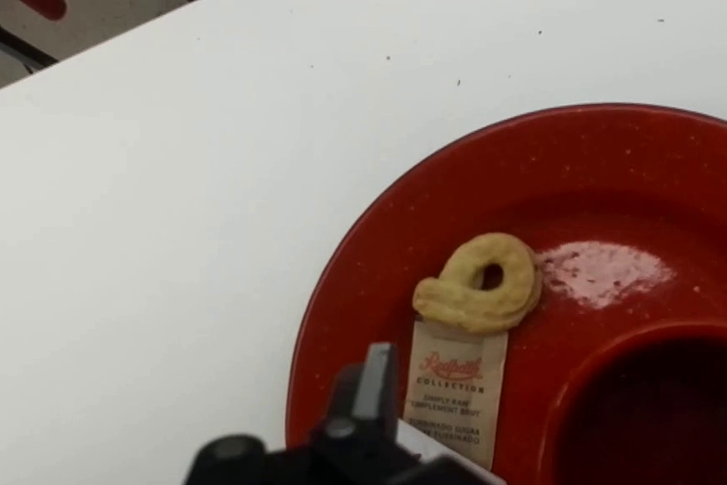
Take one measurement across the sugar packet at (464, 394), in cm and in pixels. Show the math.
Physical size ≈ 4.1 cm
Opposite edges: (408, 387), (500, 399)
Size in pixels = √((500 − 408)² + (399 − 387)²) = 93 px
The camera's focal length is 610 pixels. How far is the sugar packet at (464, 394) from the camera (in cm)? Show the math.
Distance from the camera = focal length × physical size ÷ size in pixels = 610 × 4.1 ÷ 93 = 26.9 cm
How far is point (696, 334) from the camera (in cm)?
17.9
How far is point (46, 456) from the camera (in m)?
0.318
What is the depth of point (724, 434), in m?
0.250
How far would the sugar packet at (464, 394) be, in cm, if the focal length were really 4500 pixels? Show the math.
Distance from the camera = focal length × physical size ÷ size in pixels = 4500 × 4.1 ÷ 93 = 198.4 cm
